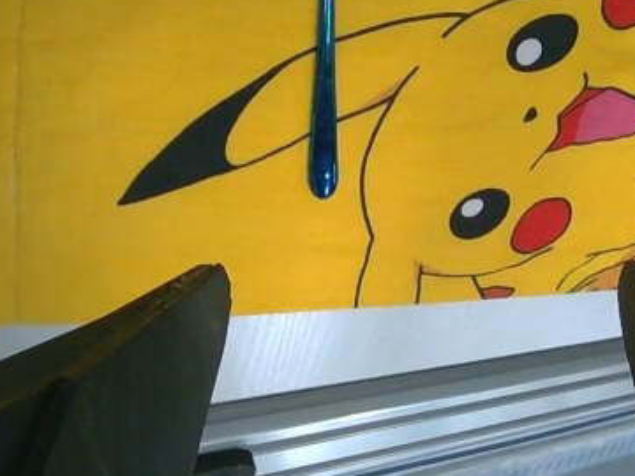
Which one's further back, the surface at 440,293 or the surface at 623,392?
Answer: That would be the surface at 623,392.
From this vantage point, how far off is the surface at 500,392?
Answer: The surface at 500,392 sits about 0.427 meters away.
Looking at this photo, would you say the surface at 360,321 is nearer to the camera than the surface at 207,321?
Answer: no
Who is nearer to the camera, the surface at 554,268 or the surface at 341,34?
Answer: Pretty sure it's the surface at 341,34.
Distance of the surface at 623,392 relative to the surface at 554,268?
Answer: About 0.193 meters apart.
